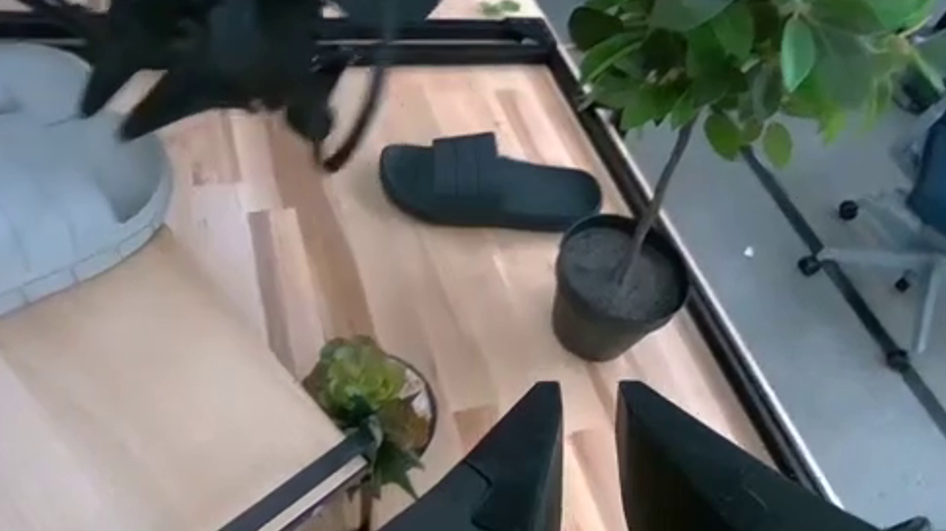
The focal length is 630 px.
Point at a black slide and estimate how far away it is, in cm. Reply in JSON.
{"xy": [454, 183], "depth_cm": 65.2}
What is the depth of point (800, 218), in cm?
242.9
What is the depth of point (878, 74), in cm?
30.2
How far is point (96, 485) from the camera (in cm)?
33.2
